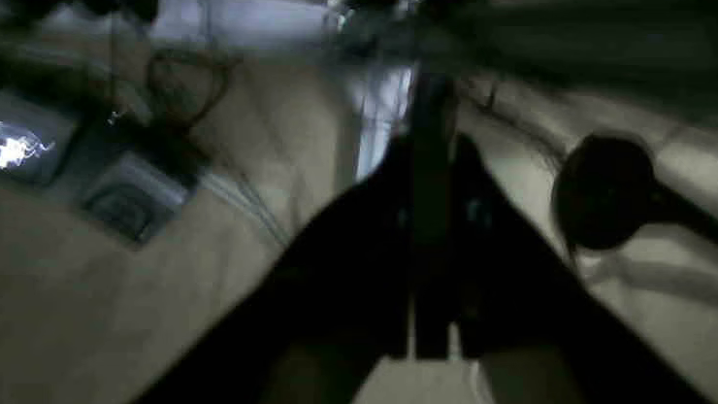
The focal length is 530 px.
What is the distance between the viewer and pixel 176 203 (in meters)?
0.647

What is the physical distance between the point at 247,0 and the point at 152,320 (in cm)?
41.0

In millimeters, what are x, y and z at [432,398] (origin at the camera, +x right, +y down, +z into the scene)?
(118, 309, 842)

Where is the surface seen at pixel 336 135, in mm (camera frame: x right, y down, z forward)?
(-27, -85, 676)

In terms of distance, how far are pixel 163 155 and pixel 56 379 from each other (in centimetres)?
29.9

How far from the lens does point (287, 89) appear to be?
649 millimetres

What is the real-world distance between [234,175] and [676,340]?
2.047 feet

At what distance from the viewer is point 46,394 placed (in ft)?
2.246

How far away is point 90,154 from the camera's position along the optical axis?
61.2cm

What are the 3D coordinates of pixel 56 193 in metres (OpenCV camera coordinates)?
(-0.326, -0.011, 0.620)

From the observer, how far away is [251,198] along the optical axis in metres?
0.684

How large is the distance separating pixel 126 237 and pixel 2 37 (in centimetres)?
24.0

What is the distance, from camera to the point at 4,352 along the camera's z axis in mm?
665

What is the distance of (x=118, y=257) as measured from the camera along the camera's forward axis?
68.3cm

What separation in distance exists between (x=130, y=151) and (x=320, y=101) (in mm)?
220

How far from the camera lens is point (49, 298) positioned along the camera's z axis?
0.670 metres

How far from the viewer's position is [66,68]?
0.593 metres

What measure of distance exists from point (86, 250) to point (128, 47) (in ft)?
0.808
